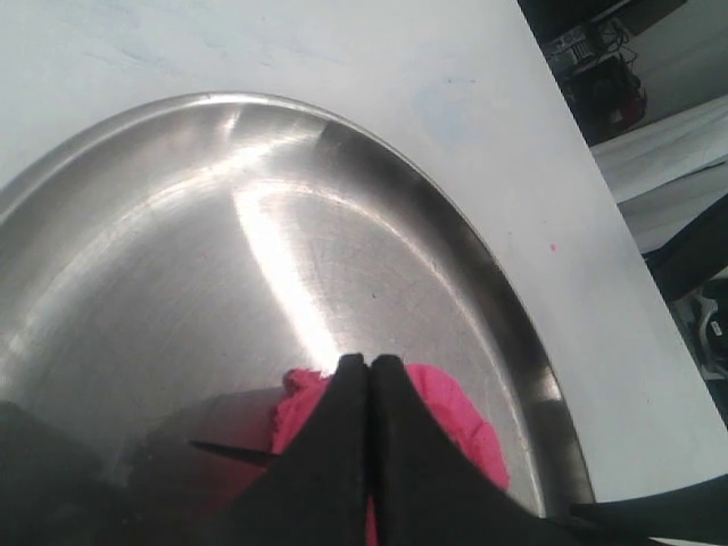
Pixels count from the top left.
depth to point <653, 166> ... 81.7 inches.
point <637, 88> distance from viewpoint ... 133.8 inches.
point <521, 196>/point <330, 59> closer to camera ... Point <330, 59>.
sensor-to-point <356, 138> distance ... 8.0 inches.
point <315, 329> observed depth ... 6.7 inches.
point <208, 474> to point <356, 138> straight line ... 4.8 inches.
point <315, 329> to point <521, 196> straight line ... 9.3 inches.
camera depth of point <208, 474> ... 5.0 inches.
